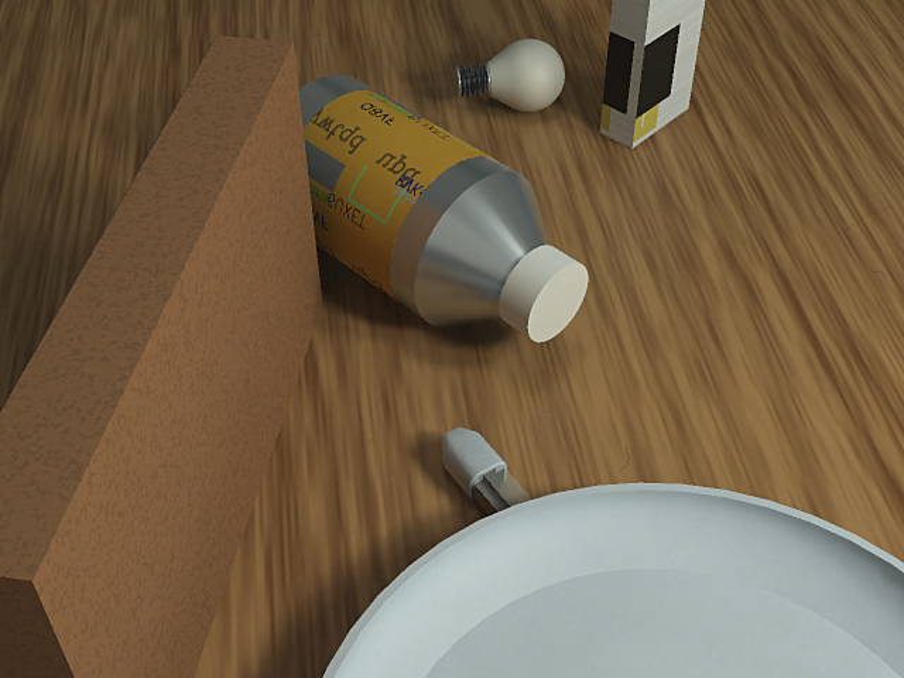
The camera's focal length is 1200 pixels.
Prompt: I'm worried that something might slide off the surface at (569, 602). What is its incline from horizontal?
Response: Around 0°.

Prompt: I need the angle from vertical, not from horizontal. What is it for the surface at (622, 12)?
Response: Around 0°.

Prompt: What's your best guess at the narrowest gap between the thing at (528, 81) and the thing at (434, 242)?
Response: Around 5 cm.

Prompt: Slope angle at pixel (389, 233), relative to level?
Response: Around 62°.

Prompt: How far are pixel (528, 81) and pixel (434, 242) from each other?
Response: Around 15 cm.

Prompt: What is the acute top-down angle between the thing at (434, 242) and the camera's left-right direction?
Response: Around 45°.

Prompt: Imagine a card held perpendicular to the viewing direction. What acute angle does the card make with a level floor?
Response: Around 46°.

